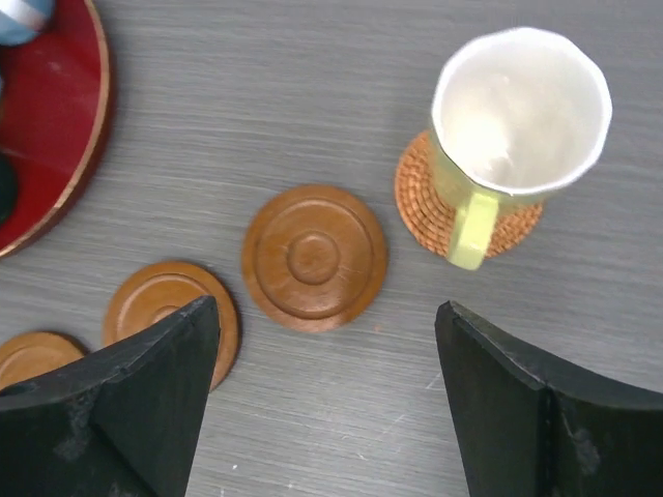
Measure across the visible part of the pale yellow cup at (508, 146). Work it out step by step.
True size ≈ 7.7 cm
Edge pixels: (441, 71), (550, 194)
Apparent size = √((550 − 441)² + (194 − 71)²) = 164 px
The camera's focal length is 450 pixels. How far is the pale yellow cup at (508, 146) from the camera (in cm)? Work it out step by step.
Depth = focal length × true size / apparent size = 450 × 7.7 / 164 = 21.1 cm
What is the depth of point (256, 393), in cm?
33.7
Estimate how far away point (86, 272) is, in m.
0.367
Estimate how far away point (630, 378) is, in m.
0.303
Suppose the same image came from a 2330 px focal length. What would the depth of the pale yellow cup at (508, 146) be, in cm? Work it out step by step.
Depth = focal length × true size / apparent size = 2330 × 7.7 / 164 = 109.4 cm
